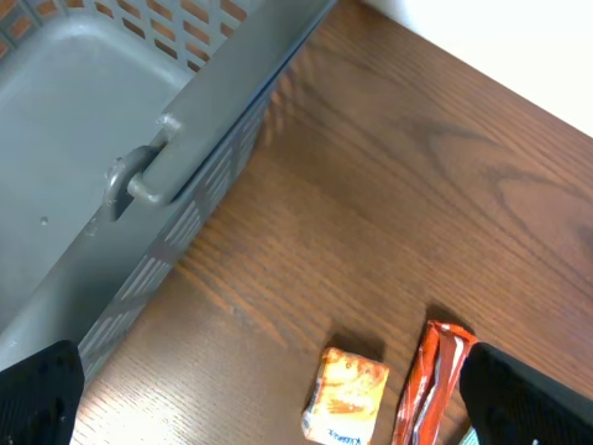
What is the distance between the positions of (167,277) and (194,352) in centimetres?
7.1

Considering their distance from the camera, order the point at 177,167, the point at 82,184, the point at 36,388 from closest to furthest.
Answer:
the point at 36,388 < the point at 177,167 < the point at 82,184

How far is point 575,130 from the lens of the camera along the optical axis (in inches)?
17.34

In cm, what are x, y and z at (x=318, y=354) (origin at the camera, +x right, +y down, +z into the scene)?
(1.9, 11.8, 36.2)

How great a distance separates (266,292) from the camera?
0.367 metres

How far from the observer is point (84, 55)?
341mm

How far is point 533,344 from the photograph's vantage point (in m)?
0.388

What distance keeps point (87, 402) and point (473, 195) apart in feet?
1.334

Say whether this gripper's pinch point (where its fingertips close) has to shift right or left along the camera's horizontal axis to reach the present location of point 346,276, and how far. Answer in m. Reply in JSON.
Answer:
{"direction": "right", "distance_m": 0.053}

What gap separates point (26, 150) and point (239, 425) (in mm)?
294

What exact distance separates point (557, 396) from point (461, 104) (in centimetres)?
41.1

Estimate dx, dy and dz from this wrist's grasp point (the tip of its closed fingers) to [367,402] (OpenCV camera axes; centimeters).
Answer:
(6.5, 11.2, 23.4)

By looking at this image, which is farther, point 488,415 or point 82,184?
point 82,184

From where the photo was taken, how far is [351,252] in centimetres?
38.4

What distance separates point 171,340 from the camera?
0.348 meters

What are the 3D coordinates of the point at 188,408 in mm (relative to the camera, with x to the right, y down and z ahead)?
(-94, 161, 339)

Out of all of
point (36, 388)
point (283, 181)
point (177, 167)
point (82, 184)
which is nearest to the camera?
point (36, 388)

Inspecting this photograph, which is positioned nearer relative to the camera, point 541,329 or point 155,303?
point 155,303

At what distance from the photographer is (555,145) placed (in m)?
0.434

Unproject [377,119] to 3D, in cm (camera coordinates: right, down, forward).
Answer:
(8.1, -10.5, 41.5)

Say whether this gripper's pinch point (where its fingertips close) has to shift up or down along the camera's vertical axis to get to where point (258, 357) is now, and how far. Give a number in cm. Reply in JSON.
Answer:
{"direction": "down", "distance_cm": 8.6}

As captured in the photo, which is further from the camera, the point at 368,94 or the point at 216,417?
the point at 368,94

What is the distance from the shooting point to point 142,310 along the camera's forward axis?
349 mm

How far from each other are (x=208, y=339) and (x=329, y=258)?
0.132m

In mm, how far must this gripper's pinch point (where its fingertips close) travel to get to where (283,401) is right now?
284

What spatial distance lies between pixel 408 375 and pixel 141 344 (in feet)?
0.789

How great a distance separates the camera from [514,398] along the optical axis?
0.261ft
